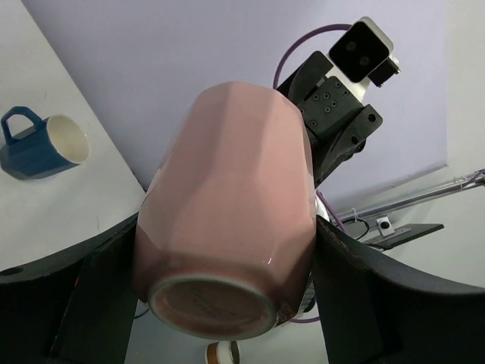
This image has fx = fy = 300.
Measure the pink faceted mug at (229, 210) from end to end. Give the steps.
Actual size ≈ 12.1 cm
Opposite edges: (208, 337), (251, 85)
Apparent size = √((251 - 208)² + (337 - 85)²) = 256 px
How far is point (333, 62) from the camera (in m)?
0.273
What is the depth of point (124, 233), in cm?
11.3
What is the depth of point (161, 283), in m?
0.098
